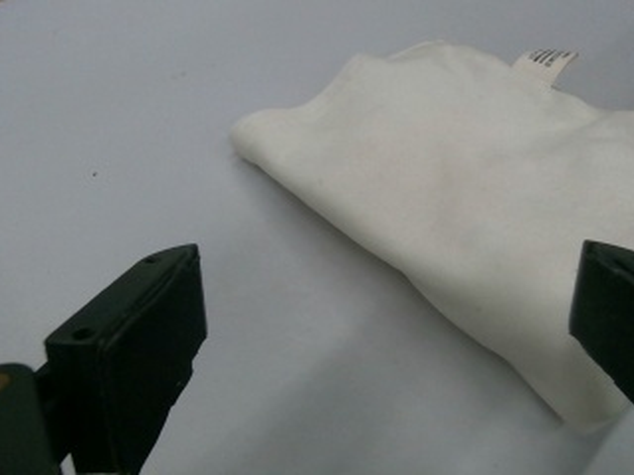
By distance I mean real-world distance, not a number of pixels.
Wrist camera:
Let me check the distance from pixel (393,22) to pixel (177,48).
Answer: 14.1cm
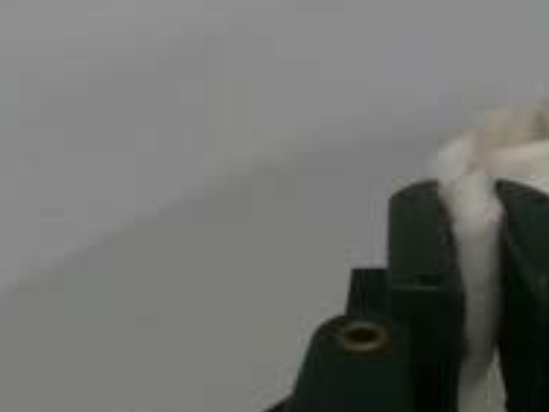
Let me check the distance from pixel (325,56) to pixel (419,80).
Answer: 3.8cm
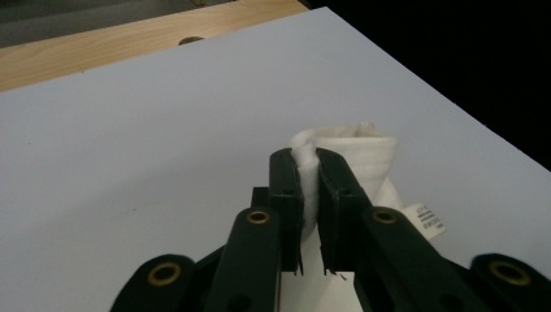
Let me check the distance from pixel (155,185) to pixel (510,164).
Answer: 41.9cm
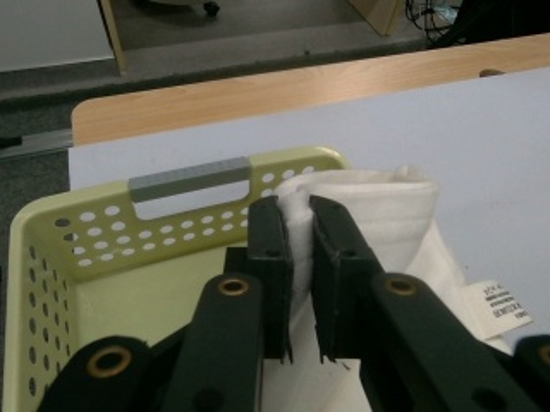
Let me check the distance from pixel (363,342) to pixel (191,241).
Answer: 21.9cm
